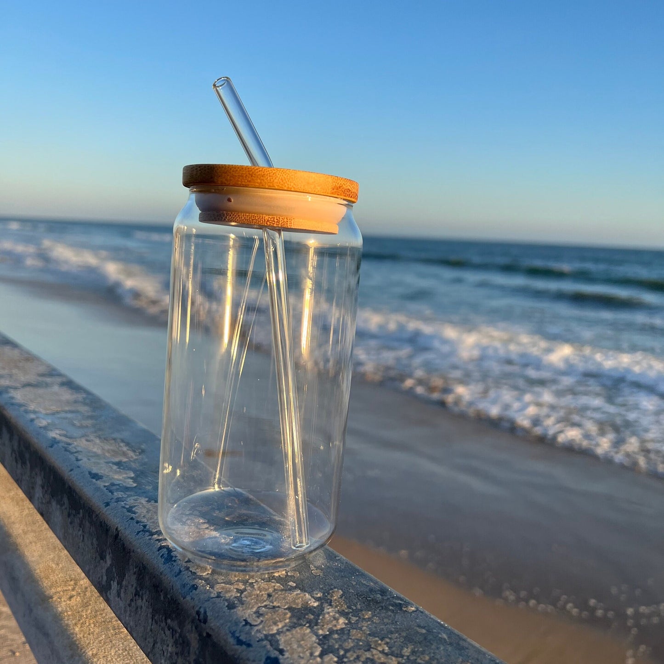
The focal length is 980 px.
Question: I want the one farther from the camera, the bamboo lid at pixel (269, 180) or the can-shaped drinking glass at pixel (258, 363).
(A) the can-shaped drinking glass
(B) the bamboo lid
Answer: A

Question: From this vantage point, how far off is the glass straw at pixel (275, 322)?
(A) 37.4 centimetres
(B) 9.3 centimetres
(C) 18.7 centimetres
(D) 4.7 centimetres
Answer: A

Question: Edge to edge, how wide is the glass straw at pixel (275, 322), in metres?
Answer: 0.007 metres

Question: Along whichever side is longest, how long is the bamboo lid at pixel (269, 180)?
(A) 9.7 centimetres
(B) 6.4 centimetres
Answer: B

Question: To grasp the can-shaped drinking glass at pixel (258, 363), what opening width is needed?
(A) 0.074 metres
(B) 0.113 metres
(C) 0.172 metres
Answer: A

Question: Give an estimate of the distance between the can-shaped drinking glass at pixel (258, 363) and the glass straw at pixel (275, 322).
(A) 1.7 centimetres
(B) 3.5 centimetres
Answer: B

